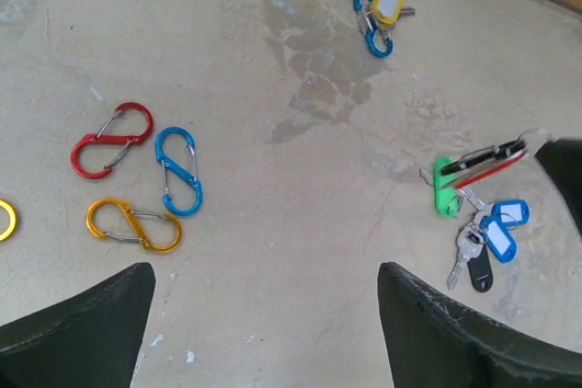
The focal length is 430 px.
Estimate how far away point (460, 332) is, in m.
0.09
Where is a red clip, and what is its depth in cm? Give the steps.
Position in the image: (127, 141)
Opposite edges: (77, 172), (146, 108)
Span in the image = sqrt((146 - 77)^2 + (172 - 108)^2) = 94 px
Actual span: about 5.1 cm
Distance = focal length * actual span / span in the image = 430 * 5.1 / 94 = 23.3 cm
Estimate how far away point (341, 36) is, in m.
0.31
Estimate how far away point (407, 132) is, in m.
0.33
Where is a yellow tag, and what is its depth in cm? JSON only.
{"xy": [386, 8], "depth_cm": 31.6}
